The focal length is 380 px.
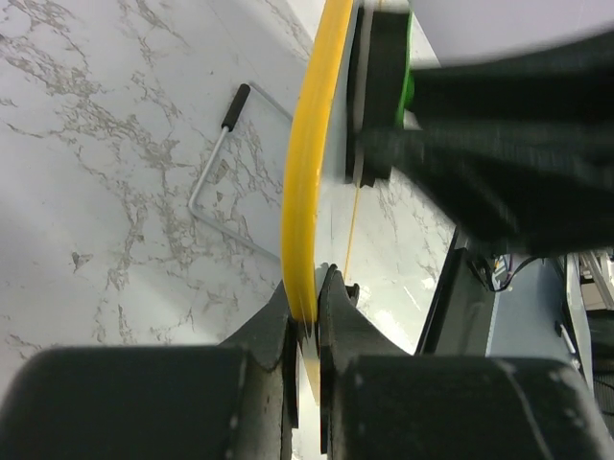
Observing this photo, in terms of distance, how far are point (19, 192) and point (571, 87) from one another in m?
0.270

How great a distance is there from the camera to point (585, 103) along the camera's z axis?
0.143 metres

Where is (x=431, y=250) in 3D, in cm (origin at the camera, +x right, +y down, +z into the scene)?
(16.8, 2.7, 53.3)

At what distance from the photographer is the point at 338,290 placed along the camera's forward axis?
0.117 m

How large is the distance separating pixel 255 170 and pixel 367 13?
0.722ft

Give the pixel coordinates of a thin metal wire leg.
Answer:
[212,161]

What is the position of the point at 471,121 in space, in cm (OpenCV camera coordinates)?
(7.0, -4.8, 16.4)

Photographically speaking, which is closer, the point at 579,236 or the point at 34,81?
the point at 579,236

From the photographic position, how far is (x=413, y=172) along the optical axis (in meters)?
0.153

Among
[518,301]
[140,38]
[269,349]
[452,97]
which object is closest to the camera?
[269,349]

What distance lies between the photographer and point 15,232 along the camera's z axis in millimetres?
201

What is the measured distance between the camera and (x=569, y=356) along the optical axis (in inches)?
34.78

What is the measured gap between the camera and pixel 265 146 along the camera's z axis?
1.147 ft

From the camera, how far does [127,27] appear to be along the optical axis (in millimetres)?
279

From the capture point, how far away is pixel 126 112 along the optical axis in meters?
0.263

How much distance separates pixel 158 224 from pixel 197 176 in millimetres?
52

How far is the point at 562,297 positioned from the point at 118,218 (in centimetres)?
109.4

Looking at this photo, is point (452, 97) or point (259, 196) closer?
point (452, 97)
